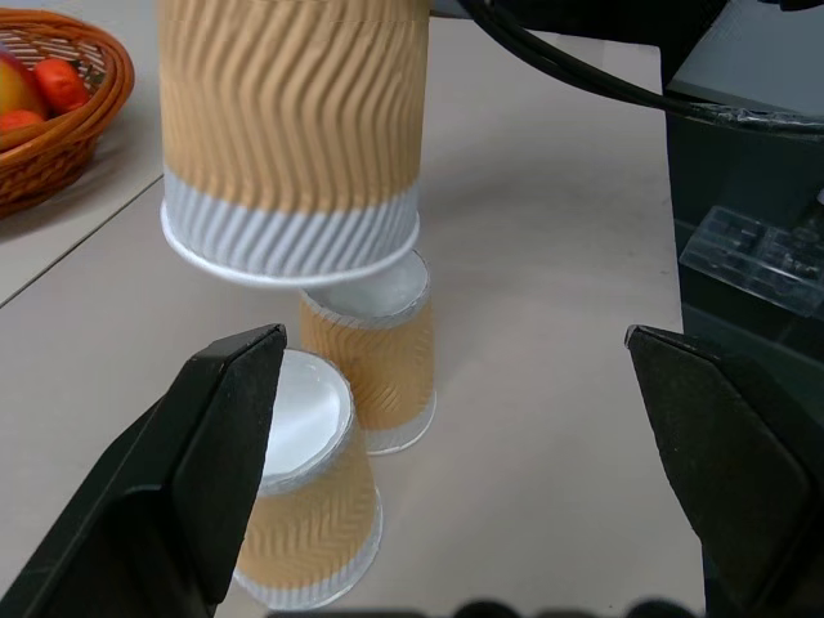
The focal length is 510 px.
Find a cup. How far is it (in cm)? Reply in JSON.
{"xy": [292, 99], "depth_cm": 11.3}
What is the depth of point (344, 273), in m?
0.140
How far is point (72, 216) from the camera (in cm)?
36.5
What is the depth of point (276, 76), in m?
0.110
